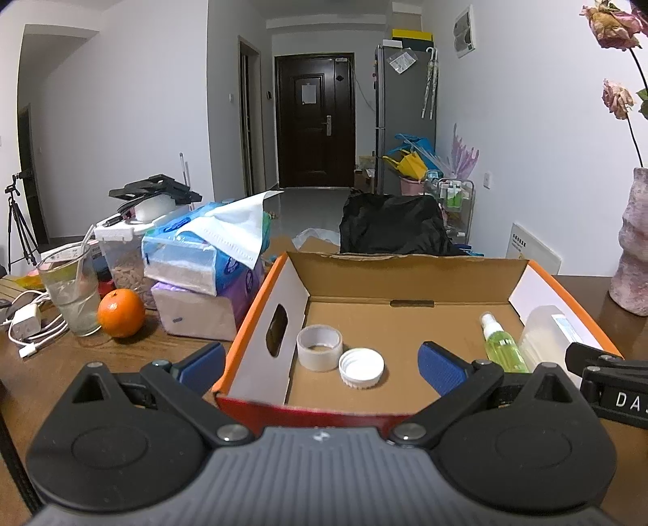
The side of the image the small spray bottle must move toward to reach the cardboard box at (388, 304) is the left.
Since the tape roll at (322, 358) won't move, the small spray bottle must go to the left in the image to meet it.
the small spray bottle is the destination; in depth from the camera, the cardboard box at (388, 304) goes closer
